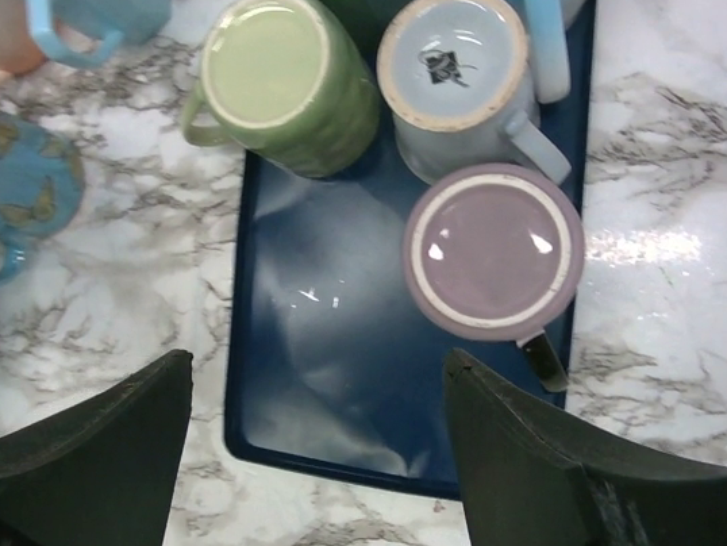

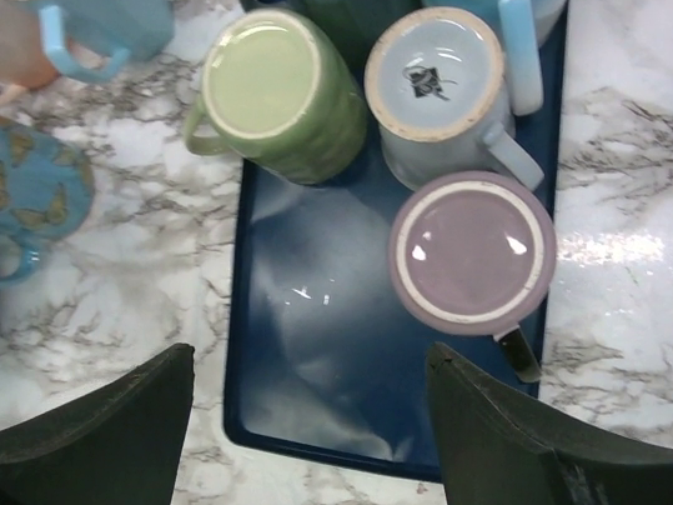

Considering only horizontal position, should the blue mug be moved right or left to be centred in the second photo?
right

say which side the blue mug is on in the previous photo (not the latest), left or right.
left

